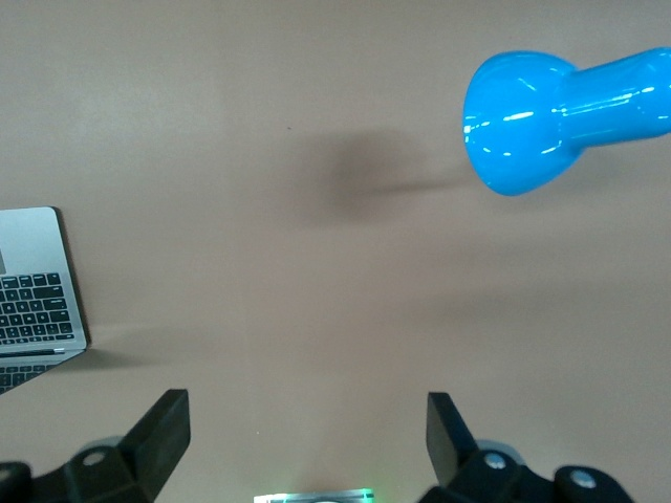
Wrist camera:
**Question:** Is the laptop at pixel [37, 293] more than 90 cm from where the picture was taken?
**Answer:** no

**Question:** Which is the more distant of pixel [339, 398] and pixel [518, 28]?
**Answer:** pixel [339, 398]

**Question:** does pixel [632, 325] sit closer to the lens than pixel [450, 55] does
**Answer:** no

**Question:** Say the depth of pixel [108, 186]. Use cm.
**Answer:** 54.6 cm

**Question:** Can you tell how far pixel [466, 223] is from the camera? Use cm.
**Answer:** 57.5 cm

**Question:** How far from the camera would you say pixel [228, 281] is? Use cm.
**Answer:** 58.2 cm

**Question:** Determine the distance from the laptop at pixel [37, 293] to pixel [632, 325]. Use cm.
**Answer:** 88.1 cm

